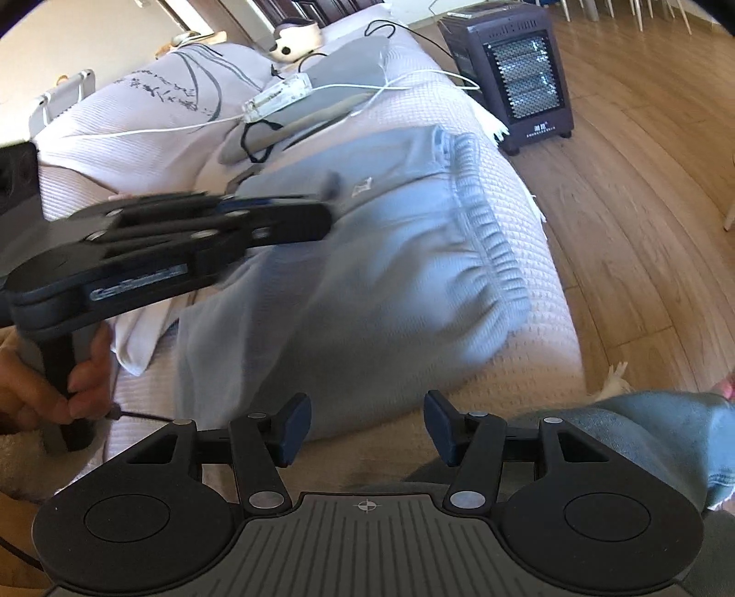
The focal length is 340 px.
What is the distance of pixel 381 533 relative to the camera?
0.05 m

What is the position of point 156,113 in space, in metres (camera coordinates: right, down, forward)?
(-0.611, -0.578, 0.715)

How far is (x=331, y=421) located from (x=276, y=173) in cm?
32.2

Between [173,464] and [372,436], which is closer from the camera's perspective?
[173,464]

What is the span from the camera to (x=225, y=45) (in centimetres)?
114.5

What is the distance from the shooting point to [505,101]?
0.72 m

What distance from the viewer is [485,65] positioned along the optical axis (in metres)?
0.64

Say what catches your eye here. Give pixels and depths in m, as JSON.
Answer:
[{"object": "grey trousers", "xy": [367, 275], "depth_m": 0.267}]

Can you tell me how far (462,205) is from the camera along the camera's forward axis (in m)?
0.26

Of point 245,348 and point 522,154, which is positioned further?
point 522,154

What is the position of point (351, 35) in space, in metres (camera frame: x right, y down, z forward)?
(-0.083, -1.268, 1.170)

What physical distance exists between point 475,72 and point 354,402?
88.2 centimetres

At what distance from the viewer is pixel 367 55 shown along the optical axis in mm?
519

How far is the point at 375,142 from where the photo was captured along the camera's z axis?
0.33m

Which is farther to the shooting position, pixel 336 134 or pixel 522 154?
pixel 522 154

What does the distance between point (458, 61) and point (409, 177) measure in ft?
2.66

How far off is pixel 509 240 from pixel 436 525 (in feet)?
0.75

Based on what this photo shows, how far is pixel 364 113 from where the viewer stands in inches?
17.75
